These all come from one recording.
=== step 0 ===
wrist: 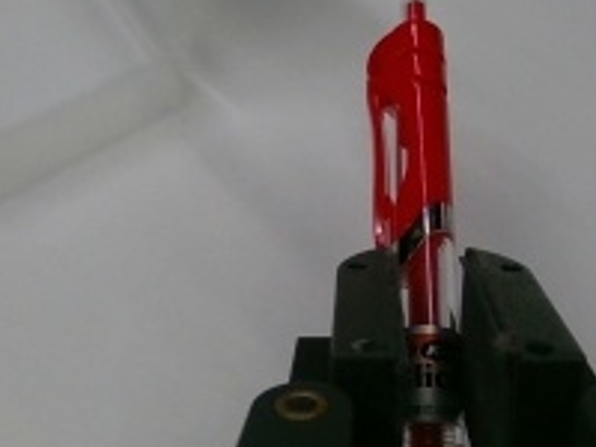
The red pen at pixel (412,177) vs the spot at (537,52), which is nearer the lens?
the red pen at pixel (412,177)
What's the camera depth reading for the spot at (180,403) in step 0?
148 mm
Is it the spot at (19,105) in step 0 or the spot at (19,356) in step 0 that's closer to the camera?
the spot at (19,356) in step 0
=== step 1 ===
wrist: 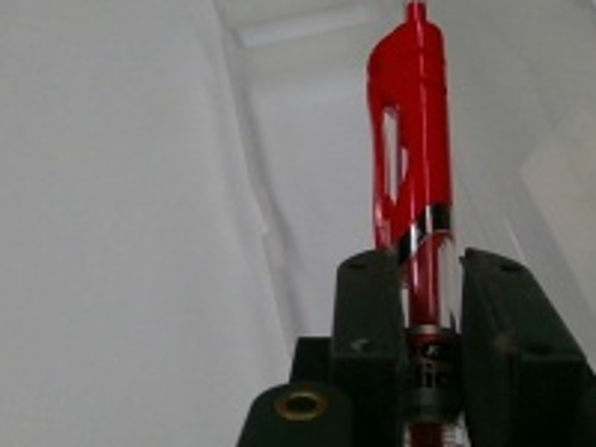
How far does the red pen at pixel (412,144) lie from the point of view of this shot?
99 mm
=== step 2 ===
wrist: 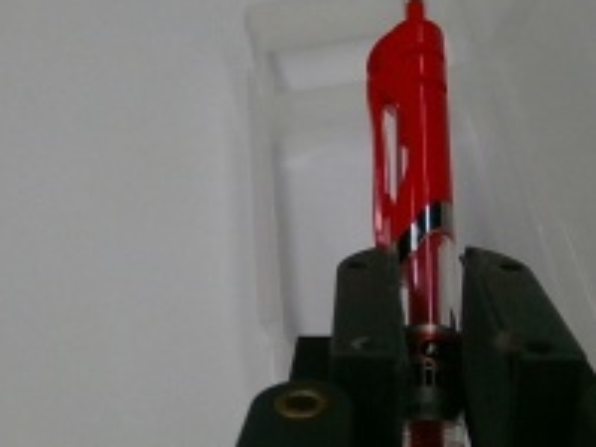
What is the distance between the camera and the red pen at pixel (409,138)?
100 mm
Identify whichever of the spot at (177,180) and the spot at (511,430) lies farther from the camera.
the spot at (177,180)
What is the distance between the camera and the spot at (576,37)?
219 mm
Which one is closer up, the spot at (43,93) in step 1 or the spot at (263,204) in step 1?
the spot at (263,204) in step 1
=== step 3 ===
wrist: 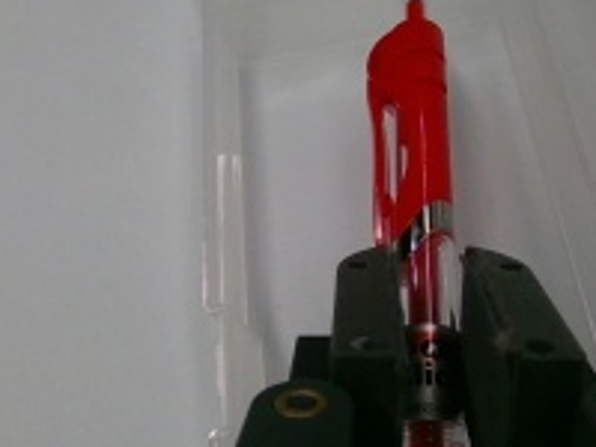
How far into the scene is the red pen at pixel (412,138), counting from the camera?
101 mm
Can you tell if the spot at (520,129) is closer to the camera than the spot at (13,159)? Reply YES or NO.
YES
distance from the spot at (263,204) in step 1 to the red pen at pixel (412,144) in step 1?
153 mm
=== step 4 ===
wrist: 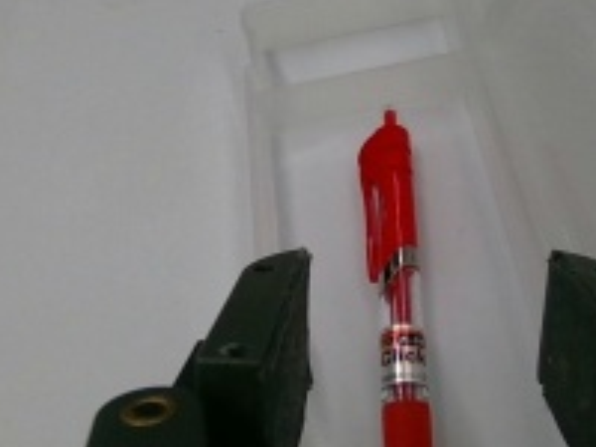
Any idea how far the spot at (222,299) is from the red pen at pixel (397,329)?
56 mm
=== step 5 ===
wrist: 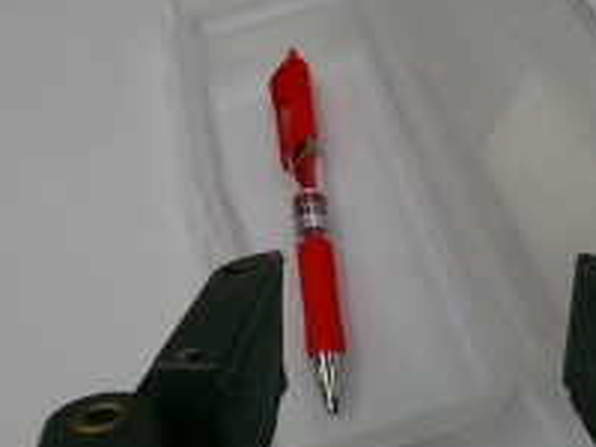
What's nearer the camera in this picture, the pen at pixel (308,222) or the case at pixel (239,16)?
the pen
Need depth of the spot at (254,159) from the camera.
242 mm
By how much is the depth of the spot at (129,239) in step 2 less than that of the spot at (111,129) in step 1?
81 mm
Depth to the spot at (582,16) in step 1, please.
175 mm
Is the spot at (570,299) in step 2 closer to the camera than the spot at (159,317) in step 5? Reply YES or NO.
YES
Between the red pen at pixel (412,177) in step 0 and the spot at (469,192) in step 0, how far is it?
76 mm
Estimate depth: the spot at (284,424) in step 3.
65 mm
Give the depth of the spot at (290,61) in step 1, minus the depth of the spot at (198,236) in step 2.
96 mm
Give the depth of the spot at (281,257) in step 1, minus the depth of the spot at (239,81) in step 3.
70 mm
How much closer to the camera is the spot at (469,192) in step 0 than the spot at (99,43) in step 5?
133 mm
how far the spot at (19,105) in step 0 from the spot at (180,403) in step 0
113 mm
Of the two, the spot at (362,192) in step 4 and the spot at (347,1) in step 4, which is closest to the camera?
the spot at (362,192) in step 4
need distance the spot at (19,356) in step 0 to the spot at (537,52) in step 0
165 mm
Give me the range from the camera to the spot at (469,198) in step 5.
205 mm
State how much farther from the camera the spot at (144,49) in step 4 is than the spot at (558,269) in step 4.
165 mm
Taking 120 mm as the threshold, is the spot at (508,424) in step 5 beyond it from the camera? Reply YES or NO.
YES
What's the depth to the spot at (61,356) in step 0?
159 mm
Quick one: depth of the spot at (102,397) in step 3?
133 mm
